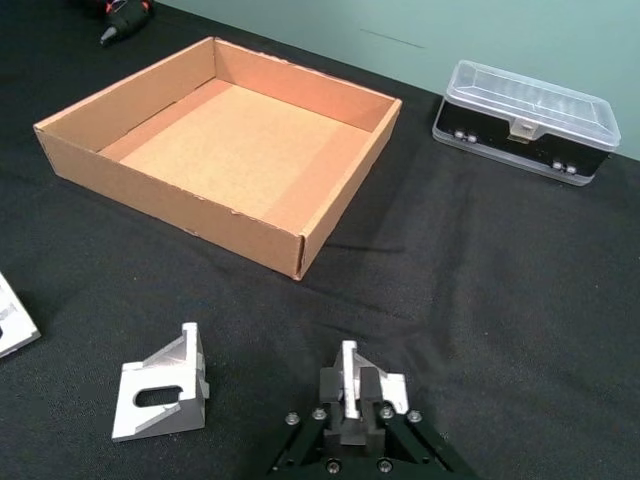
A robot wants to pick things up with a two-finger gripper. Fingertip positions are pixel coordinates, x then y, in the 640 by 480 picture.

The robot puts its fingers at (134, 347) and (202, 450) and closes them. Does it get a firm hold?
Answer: Yes

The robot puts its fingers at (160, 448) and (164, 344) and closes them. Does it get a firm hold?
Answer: Yes

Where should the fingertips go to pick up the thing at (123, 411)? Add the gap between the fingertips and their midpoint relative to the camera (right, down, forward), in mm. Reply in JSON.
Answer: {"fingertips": [[176, 330], [179, 461]], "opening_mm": 63, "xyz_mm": [-67, 70, 184]}

